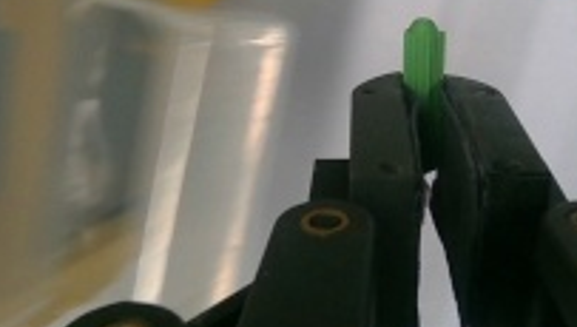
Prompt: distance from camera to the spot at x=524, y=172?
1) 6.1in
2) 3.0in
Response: 2) 3.0in

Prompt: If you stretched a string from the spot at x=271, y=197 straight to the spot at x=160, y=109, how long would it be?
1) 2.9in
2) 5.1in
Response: 1) 2.9in

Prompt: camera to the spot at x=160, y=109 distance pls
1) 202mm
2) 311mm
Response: 2) 311mm

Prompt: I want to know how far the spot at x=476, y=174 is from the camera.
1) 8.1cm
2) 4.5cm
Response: 1) 8.1cm

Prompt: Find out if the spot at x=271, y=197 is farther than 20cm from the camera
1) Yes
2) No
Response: 1) Yes

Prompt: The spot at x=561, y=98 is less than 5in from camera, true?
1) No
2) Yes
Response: 1) No

